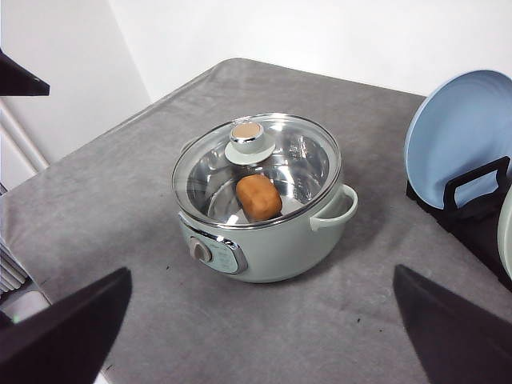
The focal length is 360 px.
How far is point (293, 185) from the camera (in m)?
0.60
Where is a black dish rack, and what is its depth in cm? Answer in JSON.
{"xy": [472, 223], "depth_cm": 52.5}
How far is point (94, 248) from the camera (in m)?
0.64
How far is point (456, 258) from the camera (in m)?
0.50
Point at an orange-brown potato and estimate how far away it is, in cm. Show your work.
Pixel: (257, 192)
Edges: (242, 205), (275, 188)
Apparent size = √((275 − 242)² + (205 − 188)²) = 37 px
Real size ≈ 5.5 cm
Distance = focal length × real size ÷ apparent size = 360 × 5.5 ÷ 37 = 53.5 cm
